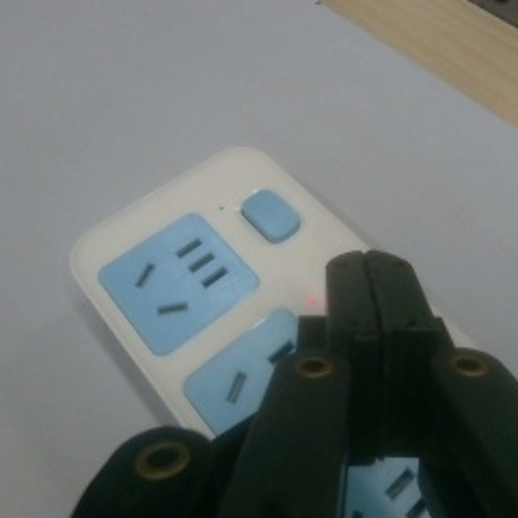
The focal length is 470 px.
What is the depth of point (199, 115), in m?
0.204
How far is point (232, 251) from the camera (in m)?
0.138
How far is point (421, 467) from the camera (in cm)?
7.9
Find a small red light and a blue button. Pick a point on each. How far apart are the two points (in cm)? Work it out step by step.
Small red light: pixel (311, 301), depth ≈ 13.2 cm
Blue button: pixel (270, 214), depth ≈ 14.3 cm
Offset in the image plane ≈ 2.8 cm
Depth offset = 14.3 - 13.2 = 1.1 cm
Distance = √(offset in the image plane² + depth offset²) = √(2.8² + 1.1²) = 3.0 cm
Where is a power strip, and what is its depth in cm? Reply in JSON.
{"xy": [158, 281], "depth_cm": 13.2}
